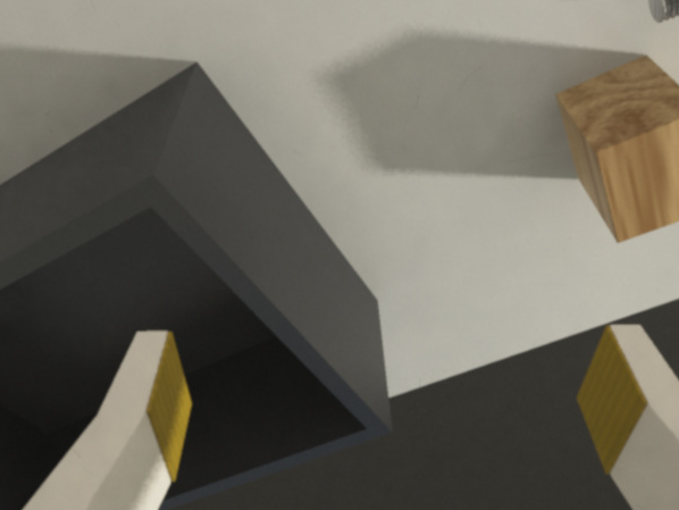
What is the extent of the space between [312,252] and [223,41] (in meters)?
0.087

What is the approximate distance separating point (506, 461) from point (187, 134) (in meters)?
1.847

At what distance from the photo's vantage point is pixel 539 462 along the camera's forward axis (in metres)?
1.823

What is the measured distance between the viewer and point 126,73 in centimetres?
22.0

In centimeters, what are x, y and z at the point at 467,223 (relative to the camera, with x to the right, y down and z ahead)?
(5.8, -1.4, 27.0)

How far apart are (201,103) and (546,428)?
5.652 feet

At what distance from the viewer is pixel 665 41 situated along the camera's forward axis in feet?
0.716

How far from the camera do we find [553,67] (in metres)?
0.223

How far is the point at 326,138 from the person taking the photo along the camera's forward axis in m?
0.240

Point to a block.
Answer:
[637, 147]

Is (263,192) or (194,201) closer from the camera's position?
(194,201)

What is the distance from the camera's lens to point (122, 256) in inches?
10.73

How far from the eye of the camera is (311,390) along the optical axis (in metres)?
0.270

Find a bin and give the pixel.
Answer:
[164,285]

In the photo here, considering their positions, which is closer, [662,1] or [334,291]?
[662,1]

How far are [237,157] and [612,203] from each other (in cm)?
13.5

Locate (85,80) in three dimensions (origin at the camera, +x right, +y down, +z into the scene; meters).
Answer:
(-0.094, -0.065, 0.222)

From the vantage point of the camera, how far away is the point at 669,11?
0.192 metres
